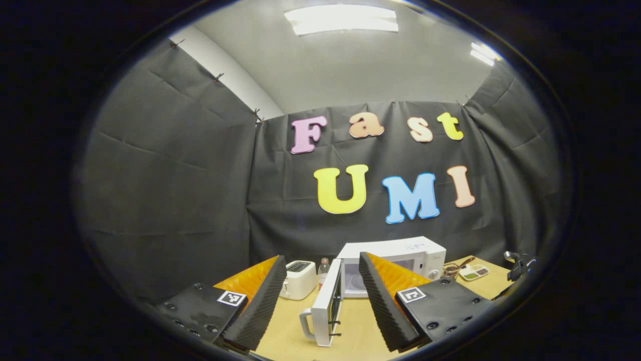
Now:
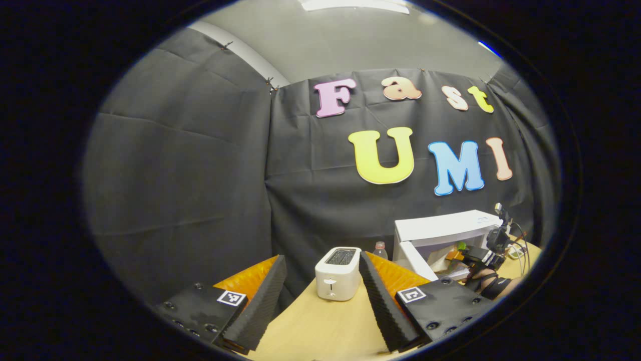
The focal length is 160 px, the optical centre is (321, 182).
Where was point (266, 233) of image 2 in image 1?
[245, 247]
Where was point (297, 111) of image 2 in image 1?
[275, 146]
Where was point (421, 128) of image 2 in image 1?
[379, 163]
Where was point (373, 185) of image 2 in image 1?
[330, 214]
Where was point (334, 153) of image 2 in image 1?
[302, 186]
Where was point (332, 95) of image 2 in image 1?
[306, 132]
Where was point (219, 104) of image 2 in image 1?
[211, 139]
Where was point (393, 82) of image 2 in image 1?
[360, 119]
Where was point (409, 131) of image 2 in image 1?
[366, 168]
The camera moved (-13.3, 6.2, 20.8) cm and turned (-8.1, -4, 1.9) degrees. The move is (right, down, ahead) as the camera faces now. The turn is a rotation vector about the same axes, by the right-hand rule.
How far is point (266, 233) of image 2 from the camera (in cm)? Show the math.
Same point in image 1: (245, 247)
Lens distortion: too large to triangulate
Estimated depth ~ 82.1 cm
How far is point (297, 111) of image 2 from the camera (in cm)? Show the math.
Same point in image 1: (275, 146)
Lens distortion: too large to triangulate
Estimated depth ~ 100.0 cm
